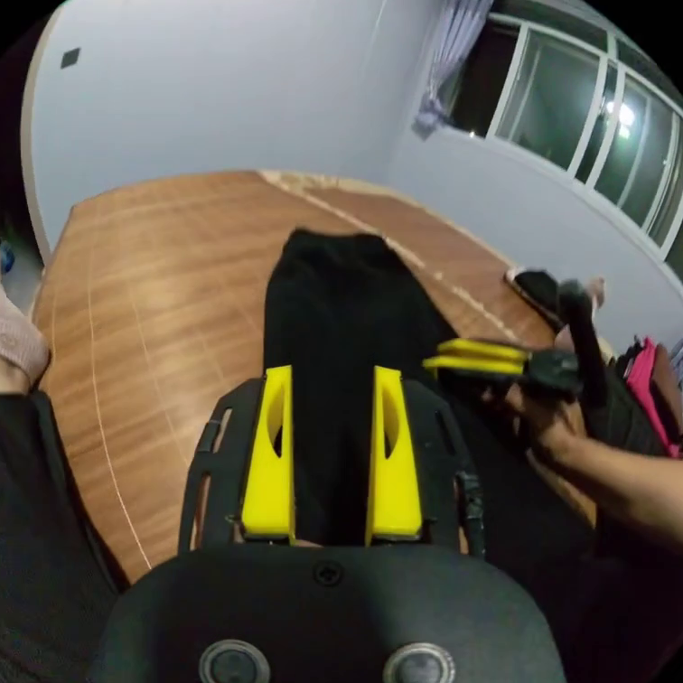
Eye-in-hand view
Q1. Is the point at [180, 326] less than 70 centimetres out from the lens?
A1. Yes

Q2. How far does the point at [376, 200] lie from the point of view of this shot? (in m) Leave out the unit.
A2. 1.25

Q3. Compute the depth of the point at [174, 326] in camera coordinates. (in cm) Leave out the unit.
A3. 33

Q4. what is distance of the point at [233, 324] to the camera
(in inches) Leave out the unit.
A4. 14

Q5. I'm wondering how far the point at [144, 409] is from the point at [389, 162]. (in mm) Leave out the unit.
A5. 3113

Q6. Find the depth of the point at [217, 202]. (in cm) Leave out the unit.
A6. 75

